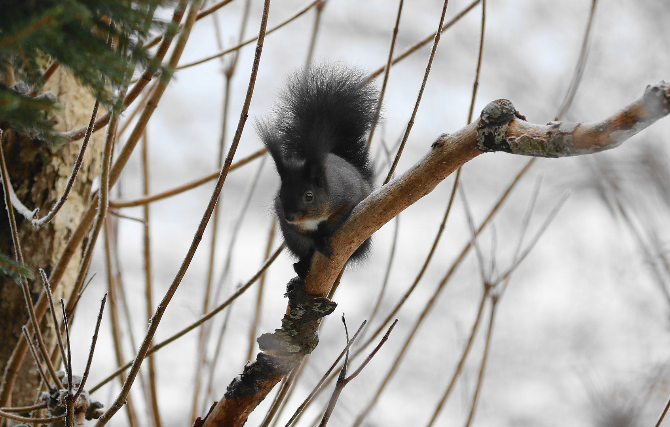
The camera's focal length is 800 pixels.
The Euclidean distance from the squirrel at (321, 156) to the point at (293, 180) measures 55 mm.
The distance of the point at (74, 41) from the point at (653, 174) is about 626 mm.
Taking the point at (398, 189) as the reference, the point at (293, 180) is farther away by 250 mm.
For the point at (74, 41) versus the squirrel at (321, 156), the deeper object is the squirrel at (321, 156).
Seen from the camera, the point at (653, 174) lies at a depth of 852 mm.
